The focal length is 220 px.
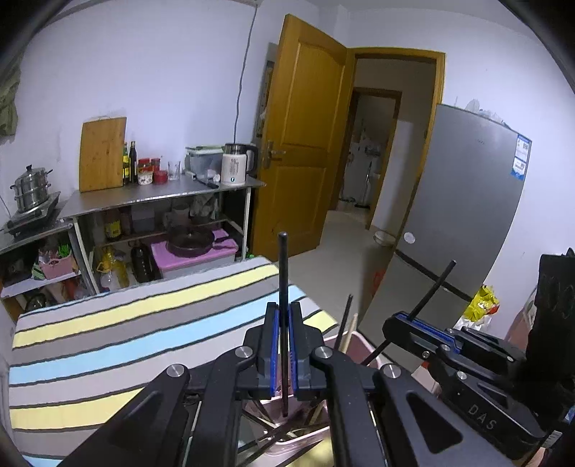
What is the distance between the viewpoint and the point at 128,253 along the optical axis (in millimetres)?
1261

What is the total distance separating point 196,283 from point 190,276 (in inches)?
1.31

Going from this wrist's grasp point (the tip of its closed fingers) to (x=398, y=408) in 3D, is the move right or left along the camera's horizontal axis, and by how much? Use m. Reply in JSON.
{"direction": "right", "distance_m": 0.034}

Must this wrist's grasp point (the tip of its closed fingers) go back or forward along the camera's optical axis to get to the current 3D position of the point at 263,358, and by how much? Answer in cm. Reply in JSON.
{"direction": "back", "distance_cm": 5.4}

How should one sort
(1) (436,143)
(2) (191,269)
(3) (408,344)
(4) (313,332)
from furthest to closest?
(2) (191,269)
(1) (436,143)
(3) (408,344)
(4) (313,332)

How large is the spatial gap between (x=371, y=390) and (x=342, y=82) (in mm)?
1972

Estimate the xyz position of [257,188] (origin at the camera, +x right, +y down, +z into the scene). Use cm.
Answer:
(-18.2, -41.9, 142.8)

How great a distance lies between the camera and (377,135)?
10.211 ft

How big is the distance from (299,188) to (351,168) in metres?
2.179

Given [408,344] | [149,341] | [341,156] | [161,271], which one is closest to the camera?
[408,344]

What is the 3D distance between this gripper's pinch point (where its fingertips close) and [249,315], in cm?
33.3

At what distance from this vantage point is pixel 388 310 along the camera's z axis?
1.113 metres

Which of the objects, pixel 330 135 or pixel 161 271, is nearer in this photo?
pixel 161 271

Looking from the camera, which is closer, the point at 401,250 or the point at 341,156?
the point at 401,250

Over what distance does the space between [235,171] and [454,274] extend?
1.233m

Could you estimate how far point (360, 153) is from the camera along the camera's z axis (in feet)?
11.071

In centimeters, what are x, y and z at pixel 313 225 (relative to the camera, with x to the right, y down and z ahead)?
(26.6, -23.5, 202.9)

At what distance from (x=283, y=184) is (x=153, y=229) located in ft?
3.136

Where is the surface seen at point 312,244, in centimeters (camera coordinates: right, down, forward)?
(27.0, -6.2, 217.2)

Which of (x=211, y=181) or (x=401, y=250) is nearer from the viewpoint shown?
(x=401, y=250)

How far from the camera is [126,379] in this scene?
0.248 m

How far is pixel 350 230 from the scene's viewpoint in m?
2.818

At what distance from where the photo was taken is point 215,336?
1.238 feet

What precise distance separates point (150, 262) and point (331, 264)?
1.533 metres

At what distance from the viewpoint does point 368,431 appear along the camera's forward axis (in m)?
0.041

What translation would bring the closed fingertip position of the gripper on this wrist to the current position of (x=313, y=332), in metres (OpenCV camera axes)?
(0.013, 0.001, -0.038)

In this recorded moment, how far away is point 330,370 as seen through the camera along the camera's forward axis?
0.226 feet
